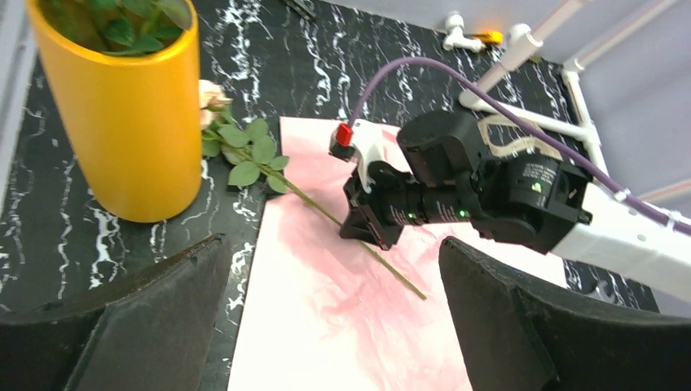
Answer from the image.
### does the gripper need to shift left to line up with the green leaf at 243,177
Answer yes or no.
Yes.

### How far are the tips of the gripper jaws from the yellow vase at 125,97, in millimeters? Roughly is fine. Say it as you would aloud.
One hundred seventy-one millimetres.

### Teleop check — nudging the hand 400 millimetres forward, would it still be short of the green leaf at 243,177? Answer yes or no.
No.

